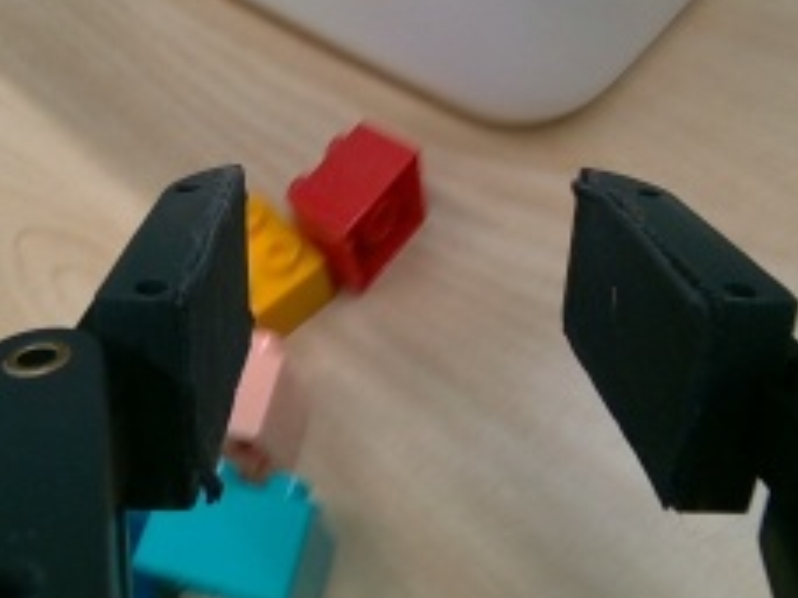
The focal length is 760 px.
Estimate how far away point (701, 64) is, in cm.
23.7
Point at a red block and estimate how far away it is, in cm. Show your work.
Pixel: (358, 204)
Endpoints: (320, 244), (414, 150)
Size in pixels = √((414 − 320)² + (244 − 150)²) = 133 px
Real size ≈ 3.4 cm
Distance = focal length × real size ÷ size in pixels = 760 × 3.4 ÷ 133 = 19.4 cm
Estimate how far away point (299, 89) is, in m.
0.257
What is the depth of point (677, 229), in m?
0.085
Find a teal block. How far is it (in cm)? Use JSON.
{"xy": [243, 550], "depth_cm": 14.4}
